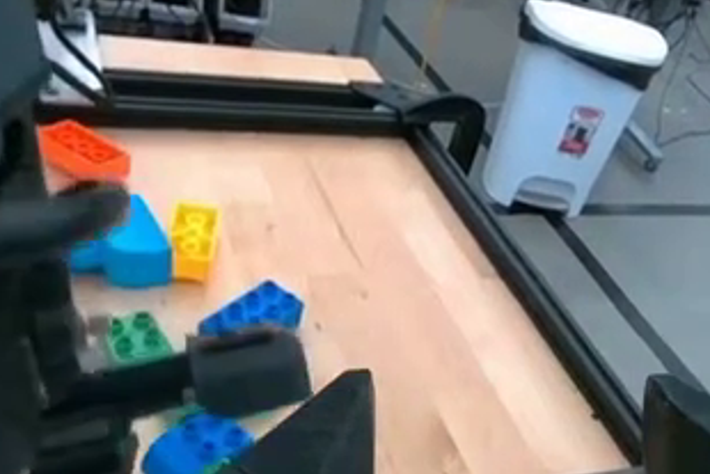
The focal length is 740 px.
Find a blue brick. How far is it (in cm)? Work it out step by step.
Pixel: (266, 305)
Opposite edges: (218, 310), (303, 302)
Span in pixels = sqrt((303 - 218)^2 + (310 - 302)^2) = 85 px
Real span: about 5.4 cm
Depth = focal length * real span / span in pixels = 740 * 5.4 / 85 = 47.0 cm
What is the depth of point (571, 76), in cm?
208.5
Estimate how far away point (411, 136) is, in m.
0.74
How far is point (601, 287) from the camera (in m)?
2.20
